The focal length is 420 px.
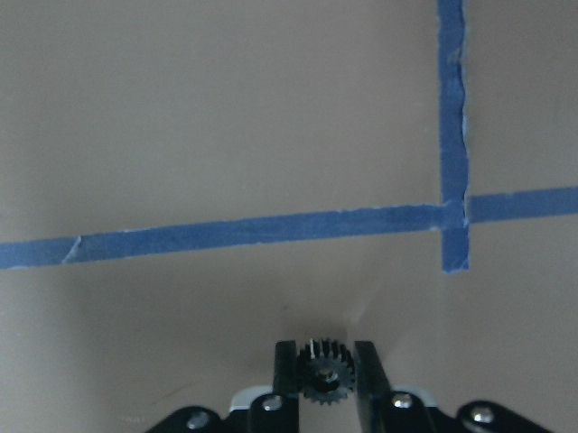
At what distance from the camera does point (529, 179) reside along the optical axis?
0.147 m

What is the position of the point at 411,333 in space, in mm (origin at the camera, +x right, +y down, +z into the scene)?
(46, 44, 160)

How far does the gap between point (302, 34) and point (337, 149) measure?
39 mm

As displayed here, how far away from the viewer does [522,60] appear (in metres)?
0.138

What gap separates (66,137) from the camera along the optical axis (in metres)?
0.146

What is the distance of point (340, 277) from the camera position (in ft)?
0.509

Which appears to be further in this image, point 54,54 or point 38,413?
point 38,413

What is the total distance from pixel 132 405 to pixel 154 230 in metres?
0.074

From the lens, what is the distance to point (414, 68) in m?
0.139

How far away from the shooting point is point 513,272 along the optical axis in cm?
15.4

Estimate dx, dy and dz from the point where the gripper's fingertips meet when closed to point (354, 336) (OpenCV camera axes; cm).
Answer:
(1.2, -1.2, 0.0)

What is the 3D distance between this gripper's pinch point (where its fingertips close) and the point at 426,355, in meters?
0.040

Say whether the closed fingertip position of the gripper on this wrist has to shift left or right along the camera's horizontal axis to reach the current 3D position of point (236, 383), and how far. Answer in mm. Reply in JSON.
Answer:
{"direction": "left", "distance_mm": 34}

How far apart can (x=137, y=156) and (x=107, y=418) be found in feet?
0.353

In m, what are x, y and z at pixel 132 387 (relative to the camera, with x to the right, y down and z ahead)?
(-0.063, 0.067, 0.166)

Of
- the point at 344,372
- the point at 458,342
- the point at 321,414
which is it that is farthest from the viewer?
the point at 458,342

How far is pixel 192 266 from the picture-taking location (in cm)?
15.5

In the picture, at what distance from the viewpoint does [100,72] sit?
0.141 meters

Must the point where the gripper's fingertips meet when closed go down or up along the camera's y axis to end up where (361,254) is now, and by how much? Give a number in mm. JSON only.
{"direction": "up", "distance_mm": 44}

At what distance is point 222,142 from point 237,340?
7.5cm

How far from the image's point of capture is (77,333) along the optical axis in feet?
0.531

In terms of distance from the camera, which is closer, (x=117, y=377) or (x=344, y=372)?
(x=344, y=372)

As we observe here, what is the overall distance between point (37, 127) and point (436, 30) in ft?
0.457

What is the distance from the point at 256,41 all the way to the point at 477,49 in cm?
7.3

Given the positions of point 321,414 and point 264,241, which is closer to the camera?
point 321,414

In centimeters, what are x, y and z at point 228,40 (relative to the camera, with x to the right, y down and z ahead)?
(-2.1, -5.9, 13.8)

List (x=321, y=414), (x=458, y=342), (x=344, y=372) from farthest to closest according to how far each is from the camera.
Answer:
(x=458, y=342) > (x=344, y=372) > (x=321, y=414)
